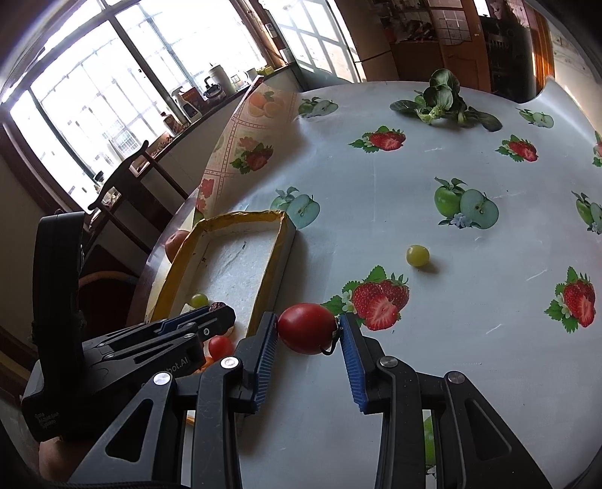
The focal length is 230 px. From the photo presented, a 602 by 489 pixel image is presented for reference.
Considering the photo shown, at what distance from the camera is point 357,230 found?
289 millimetres

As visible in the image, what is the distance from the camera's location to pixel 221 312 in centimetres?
17.6

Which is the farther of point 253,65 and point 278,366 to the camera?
point 253,65

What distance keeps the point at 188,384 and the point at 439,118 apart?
484 mm

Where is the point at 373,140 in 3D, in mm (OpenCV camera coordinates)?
(109, -194, 336)

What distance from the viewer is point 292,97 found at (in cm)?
44.9

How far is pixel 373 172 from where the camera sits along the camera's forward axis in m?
0.312

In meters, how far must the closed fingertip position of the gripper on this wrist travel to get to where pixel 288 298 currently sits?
0.149

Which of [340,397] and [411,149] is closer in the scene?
[340,397]

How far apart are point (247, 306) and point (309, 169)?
0.237m

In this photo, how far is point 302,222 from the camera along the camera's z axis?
335 mm

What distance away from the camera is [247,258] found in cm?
33.9

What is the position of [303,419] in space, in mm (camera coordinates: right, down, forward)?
(-4, 156, 185)

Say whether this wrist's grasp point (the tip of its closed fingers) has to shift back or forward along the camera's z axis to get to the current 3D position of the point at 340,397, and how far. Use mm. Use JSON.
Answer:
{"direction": "forward", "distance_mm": 59}

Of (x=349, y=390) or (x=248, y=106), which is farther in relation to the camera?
(x=248, y=106)

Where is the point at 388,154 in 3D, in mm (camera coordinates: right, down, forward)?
(125, -159, 314)

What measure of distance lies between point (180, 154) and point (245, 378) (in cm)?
135.9

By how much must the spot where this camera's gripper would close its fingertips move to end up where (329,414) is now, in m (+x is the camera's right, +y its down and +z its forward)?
(0.020, 0.108, 0.051)

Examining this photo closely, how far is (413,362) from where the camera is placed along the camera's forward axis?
0.181 meters

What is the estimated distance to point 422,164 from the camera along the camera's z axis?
0.939 feet

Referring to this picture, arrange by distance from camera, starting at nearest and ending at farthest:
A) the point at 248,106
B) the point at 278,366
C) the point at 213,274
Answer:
the point at 278,366 → the point at 213,274 → the point at 248,106

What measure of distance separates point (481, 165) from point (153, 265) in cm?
75.8

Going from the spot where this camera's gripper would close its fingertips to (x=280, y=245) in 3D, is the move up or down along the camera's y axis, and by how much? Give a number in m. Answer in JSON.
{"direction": "up", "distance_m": 0.053}

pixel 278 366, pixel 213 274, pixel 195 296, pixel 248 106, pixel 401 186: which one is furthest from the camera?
pixel 248 106

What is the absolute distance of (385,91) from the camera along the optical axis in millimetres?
372

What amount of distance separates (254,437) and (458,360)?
215 mm

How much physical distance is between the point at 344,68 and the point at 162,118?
1155 mm
